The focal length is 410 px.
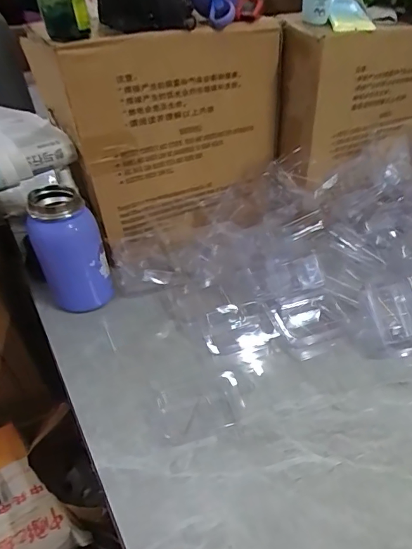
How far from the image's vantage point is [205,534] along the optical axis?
13.03 inches

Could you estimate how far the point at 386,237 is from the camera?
0.618 m

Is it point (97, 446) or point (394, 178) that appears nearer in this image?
point (97, 446)

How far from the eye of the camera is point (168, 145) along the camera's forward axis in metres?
0.586

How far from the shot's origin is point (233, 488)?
0.362 meters

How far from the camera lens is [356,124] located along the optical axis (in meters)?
0.633

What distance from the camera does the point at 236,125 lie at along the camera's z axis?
61.9 centimetres

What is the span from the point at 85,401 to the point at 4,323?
0.295m

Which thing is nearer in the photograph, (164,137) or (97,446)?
(97,446)

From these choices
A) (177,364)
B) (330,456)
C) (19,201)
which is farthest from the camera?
(19,201)

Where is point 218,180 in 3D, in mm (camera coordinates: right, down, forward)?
(25, -133, 648)

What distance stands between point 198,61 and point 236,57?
0.054m

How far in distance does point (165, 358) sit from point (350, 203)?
1.136 feet

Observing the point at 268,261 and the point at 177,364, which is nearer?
the point at 177,364

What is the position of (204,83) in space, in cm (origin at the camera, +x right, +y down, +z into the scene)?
(0.5, -23.0, 56.9)

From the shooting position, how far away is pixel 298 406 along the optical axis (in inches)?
16.91

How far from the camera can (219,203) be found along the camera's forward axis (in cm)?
66.7

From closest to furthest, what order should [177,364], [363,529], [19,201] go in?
1. [363,529]
2. [177,364]
3. [19,201]

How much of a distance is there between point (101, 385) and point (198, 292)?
7.03 inches

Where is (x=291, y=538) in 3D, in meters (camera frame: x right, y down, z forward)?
(0.073, 0.231, 0.322)

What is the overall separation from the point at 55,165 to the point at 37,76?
0.305 ft

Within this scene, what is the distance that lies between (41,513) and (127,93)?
1.939 feet

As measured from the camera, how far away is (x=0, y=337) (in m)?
0.698
